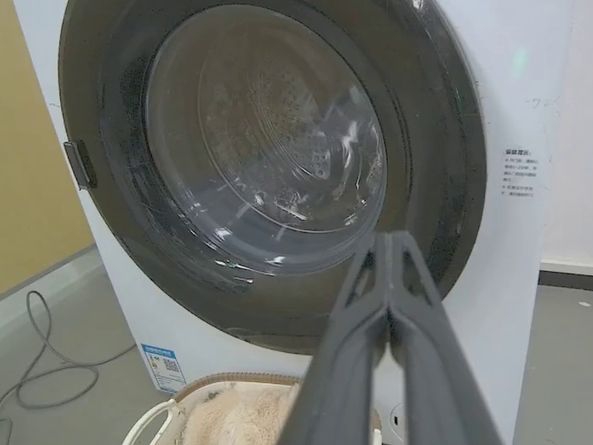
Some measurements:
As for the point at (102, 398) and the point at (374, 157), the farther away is the point at (102, 398).
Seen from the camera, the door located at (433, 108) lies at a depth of 33 centimeters.
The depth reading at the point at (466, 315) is 44 centimeters.
